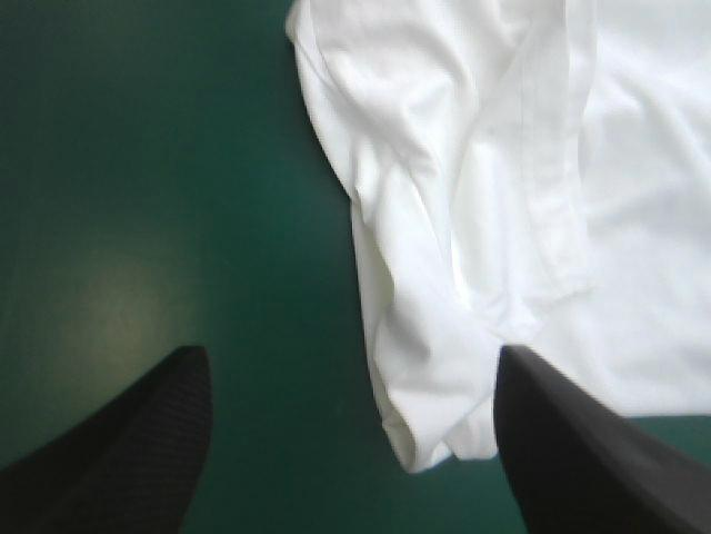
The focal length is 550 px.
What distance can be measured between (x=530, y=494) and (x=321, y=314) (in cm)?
19.9

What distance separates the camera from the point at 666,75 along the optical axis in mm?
298

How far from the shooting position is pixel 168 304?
0.970ft

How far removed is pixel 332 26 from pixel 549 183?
0.139 metres

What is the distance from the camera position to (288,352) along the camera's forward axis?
293 millimetres

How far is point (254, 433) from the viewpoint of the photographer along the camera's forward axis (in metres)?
0.292

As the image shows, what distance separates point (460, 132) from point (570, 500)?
0.223 meters

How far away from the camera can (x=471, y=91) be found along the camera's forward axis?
294 mm

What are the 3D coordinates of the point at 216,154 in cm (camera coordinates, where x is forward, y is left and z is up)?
(30.0, 7.4, 4.7)

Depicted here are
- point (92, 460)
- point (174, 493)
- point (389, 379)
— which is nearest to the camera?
point (92, 460)

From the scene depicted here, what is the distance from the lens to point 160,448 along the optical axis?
9.3cm

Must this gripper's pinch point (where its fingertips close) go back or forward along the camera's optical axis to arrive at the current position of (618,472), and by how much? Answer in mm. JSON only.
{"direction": "back", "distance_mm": 48}

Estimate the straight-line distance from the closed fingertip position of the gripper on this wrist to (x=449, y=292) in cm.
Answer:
14.2

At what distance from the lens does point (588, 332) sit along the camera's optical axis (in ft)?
0.949

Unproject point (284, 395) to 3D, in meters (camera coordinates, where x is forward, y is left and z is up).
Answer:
(0.292, 0.035, -0.083)

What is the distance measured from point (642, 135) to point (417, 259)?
0.484 ft

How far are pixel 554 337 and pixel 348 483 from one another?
132mm

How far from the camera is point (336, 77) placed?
0.281 m

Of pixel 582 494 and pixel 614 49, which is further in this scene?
pixel 614 49

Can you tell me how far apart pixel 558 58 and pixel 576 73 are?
0.042 ft

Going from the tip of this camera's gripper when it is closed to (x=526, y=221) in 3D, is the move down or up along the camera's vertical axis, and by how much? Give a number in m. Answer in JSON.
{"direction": "up", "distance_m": 0.041}

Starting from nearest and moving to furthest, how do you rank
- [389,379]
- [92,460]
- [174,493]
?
[92,460], [174,493], [389,379]

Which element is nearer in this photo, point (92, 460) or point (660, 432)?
point (92, 460)

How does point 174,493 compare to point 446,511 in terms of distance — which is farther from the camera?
point 446,511

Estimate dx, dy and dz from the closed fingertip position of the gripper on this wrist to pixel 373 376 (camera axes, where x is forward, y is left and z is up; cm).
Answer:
(16.6, -1.0, -4.0)

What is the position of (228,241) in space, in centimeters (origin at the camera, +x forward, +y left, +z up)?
(29.7, 6.6, -0.1)

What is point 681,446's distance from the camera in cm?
29.0
